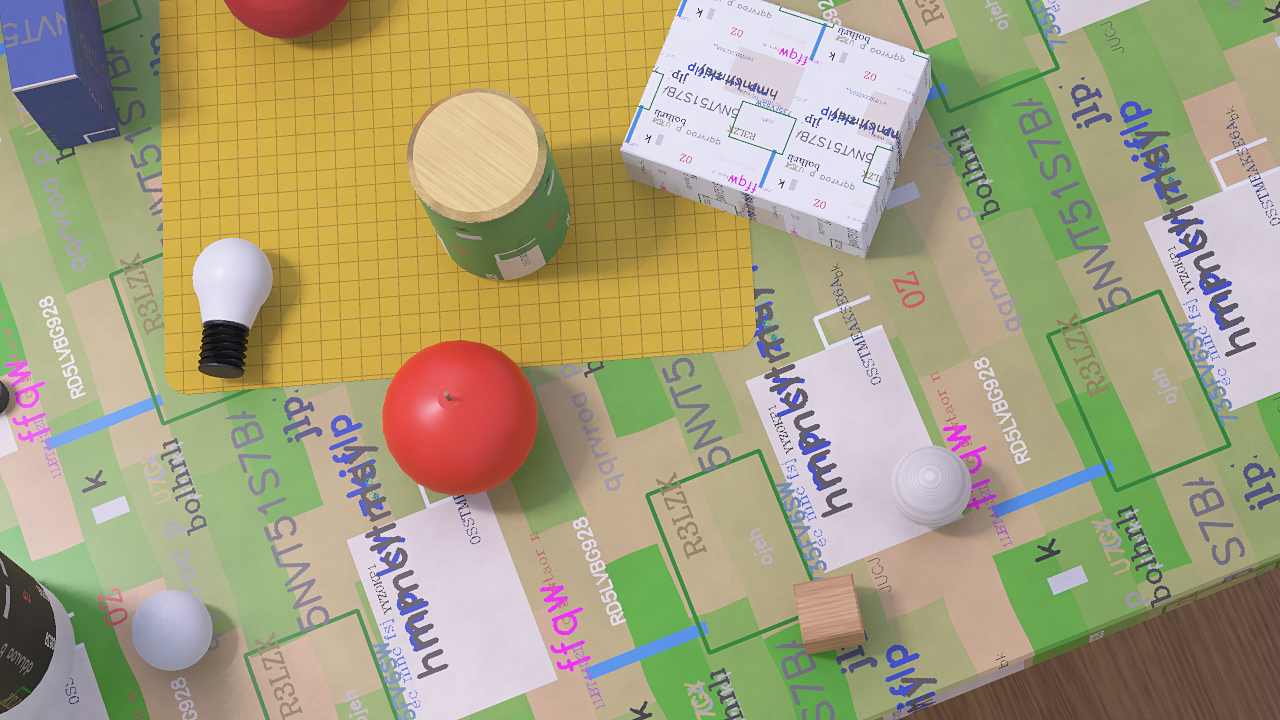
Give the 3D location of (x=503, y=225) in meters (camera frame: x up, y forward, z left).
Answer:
(0.070, 1.806, 0.071)

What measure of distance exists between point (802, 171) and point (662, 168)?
0.251ft

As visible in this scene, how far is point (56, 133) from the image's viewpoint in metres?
1.92

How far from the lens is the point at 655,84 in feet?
6.12

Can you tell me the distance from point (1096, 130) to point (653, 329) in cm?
26.5

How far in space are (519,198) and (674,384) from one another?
0.15m

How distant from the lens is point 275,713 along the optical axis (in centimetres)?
184.1

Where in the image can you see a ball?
(930, 485)

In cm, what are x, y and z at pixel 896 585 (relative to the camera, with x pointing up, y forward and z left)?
(-11.9, 182.6, -13.6)

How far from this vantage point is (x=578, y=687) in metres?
1.83

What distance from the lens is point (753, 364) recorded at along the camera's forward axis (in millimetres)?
1868

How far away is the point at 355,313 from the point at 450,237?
0.09 m

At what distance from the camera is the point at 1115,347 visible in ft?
6.07

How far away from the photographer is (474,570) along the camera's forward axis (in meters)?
1.85

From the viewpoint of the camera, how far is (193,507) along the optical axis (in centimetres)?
187.8
